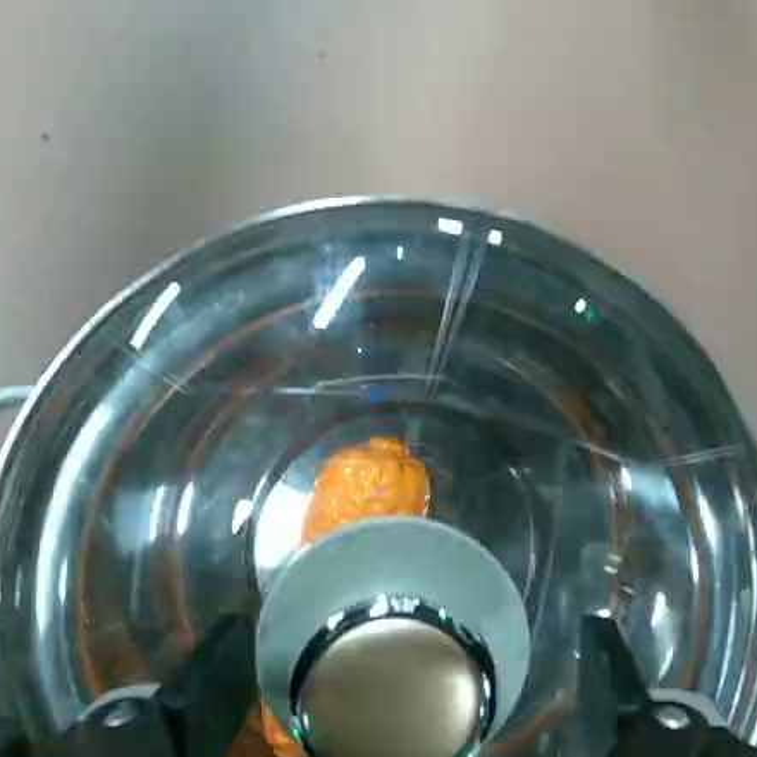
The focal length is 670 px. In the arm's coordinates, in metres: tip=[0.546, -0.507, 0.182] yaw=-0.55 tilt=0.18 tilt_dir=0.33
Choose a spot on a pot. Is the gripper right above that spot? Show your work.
Pot: at (420, 322)
Going straight down, the gripper lands at: (420, 638)
Offset right in the picture ≈ 0.002 m
Offset up in the picture ≈ 0.082 m
Picture right, in the arm's axes = (cos(yaw), sin(yaw)) = (cos(-0.55), sin(-0.55)) = (0.853, -0.523)
Picture up, in the arm's axes = (-sin(yaw), cos(yaw)) = (0.523, 0.853)
Move = offset right × picture right + offset up × picture up = 0.002 × (0.853, -0.523) + 0.082 × (0.523, 0.853) = (0.045, 0.069) m
Goal = tip + move = (0.546, -0.507) + (0.045, 0.069) = (0.591, -0.438) m
Length of the move = √(0.045² + 0.069²) = 0.082 m
Lined up (within 0.02 m)? 0.082 ≥ 0.02, so no
